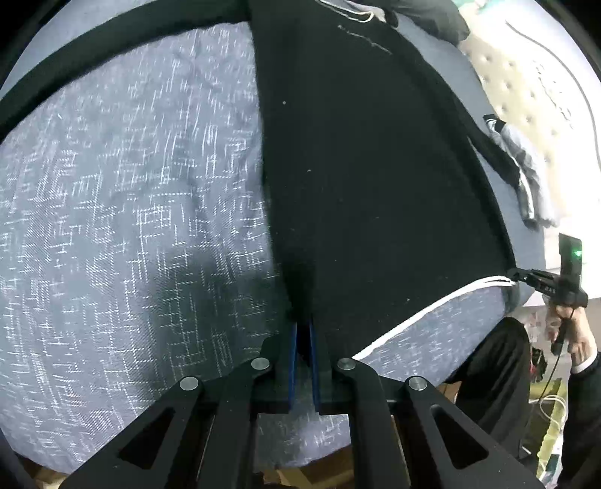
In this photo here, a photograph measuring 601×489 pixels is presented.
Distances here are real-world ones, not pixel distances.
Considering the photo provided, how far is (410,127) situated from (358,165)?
139mm

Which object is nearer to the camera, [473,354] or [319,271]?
[319,271]

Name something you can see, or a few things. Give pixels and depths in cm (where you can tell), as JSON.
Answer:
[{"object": "tufted headboard", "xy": [526, 87]}, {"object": "grey-blue bedspread", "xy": [131, 225], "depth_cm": 11.2}, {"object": "black long-sleeved sweater", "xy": [368, 169], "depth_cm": 19.0}]

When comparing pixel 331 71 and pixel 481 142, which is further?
pixel 481 142

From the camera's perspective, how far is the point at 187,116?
0.458 ft

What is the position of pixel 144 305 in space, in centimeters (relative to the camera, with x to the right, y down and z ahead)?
(-8.9, 2.8, 10.7)

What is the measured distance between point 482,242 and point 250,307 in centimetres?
34.0

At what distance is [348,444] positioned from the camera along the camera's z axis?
0.145m

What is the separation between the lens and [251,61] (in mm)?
169

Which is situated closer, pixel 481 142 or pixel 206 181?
pixel 206 181

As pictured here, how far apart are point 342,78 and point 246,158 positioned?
16.5 centimetres

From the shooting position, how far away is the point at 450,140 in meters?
0.296

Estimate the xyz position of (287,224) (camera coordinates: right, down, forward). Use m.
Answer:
(-0.009, -0.021, 0.154)

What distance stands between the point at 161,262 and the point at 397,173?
0.218 m

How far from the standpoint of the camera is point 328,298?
0.486ft

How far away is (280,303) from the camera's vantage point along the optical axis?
0.471 ft

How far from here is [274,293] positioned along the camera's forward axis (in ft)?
0.468

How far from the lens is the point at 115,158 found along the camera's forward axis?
111 millimetres
